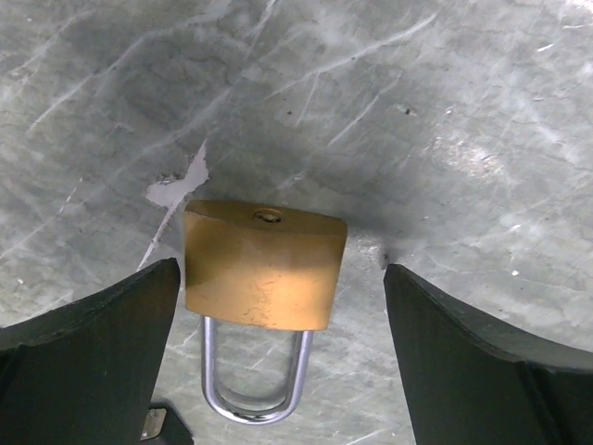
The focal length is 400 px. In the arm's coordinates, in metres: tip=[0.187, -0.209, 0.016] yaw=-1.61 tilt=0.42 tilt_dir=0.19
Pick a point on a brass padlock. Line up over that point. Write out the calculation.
Brass padlock: pixel (263, 269)
Going straight down, the gripper lands at: (282, 271)
Error right in the image: about -0.004 m
Error up in the image: about 0.010 m
Image right, in the arm's axes = (cos(yaw), sin(yaw)) = (cos(-1.61), sin(-1.61)) = (-0.039, -0.999)
Image up, in the arm's axes = (-sin(yaw), cos(yaw)) = (0.999, -0.039)
Move = error right * image right + error up * image up = -0.004 * (-0.039, -0.999) + 0.010 * (0.999, -0.039) = (0.010, 0.004) m
New position = tip + move = (0.187, -0.209) + (0.010, 0.004) = (0.197, -0.205) m
Distance to move = sqrt(0.010^2 + 0.004^2) = 0.011 m
Lined up to begin with (within 0.02 m)? 0.011 < 0.02, so yes
